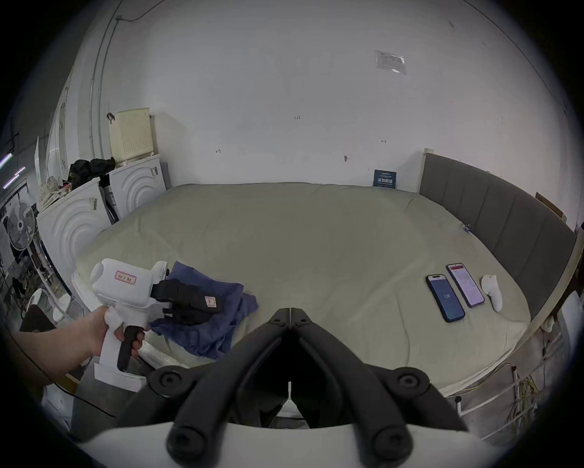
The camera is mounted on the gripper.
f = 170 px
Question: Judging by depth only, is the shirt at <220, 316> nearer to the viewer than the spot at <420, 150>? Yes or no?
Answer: Yes

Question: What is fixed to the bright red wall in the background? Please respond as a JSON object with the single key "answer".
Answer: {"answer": "The wall is white rather than red, and a small pale rectangular item is fixed to its upper part."}

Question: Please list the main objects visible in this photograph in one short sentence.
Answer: Two smartphones, a crumpled dark blue cloth, a hand holding a white and black device, and two white appliances are visible.

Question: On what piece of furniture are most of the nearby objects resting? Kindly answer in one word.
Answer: Bed

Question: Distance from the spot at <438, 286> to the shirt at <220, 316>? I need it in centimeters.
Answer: 51 cm

